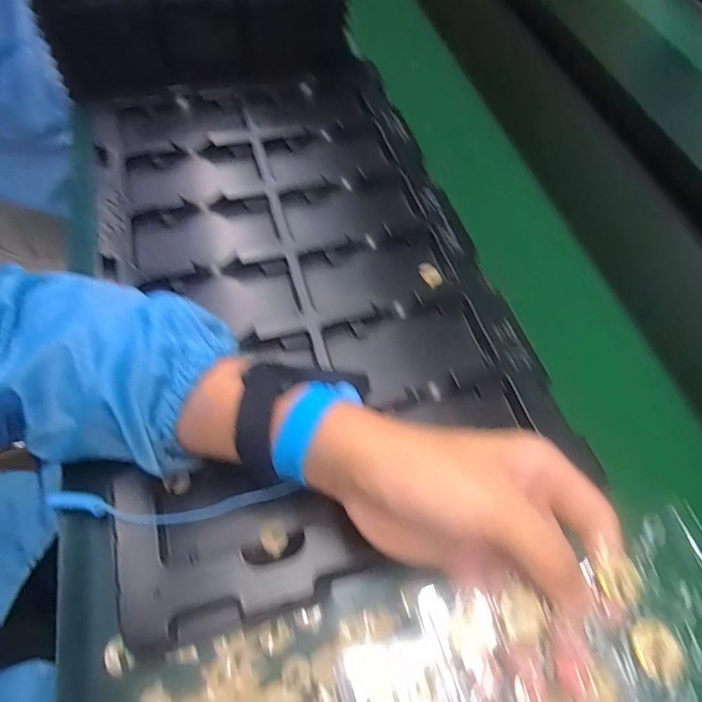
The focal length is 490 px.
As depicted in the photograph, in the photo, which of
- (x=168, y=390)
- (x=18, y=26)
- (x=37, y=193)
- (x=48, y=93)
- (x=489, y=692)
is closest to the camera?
(x=489, y=692)

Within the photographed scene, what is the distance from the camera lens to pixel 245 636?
0.303 meters

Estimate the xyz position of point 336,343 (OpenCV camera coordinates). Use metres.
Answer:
(-0.012, -0.006, 0.411)

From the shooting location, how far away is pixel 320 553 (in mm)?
320

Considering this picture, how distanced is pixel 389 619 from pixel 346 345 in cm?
20.3

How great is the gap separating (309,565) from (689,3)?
1.103m

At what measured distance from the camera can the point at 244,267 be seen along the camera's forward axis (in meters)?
0.446

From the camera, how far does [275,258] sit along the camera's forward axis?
44.3cm

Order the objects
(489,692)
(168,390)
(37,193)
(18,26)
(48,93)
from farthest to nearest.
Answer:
(37,193) → (48,93) → (18,26) → (168,390) → (489,692)

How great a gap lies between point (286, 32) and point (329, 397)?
52.0cm

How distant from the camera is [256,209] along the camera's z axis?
0.490 metres

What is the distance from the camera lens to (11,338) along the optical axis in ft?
0.955

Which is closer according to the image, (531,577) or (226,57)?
(531,577)

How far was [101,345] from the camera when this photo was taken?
0.952 ft

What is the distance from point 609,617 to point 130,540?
0.274 m

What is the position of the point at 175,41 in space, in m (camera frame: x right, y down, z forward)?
(-0.208, -0.366, 0.584)

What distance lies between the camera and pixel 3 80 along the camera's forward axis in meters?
0.839

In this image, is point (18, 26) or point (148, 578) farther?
point (18, 26)

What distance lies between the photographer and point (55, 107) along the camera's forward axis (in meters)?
0.898

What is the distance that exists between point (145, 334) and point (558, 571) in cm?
24.6

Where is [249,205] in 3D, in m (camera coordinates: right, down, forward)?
(-0.101, -0.144, 0.488)

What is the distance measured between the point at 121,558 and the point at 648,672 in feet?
0.951

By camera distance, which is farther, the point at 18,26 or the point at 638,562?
the point at 18,26
